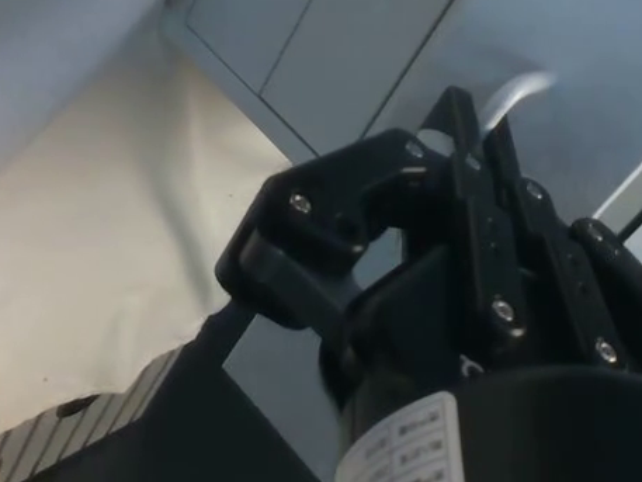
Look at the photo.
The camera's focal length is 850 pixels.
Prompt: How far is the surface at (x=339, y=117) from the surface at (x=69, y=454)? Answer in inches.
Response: Approx. 30.7 inches

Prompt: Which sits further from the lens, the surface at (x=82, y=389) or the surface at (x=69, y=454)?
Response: The surface at (x=69, y=454)

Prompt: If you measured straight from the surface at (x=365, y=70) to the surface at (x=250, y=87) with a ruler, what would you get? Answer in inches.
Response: Approx. 3.6 inches

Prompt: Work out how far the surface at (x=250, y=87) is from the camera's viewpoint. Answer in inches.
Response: Approx. 22.1 inches

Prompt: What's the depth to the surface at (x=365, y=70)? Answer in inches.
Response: Approx. 19.9 inches

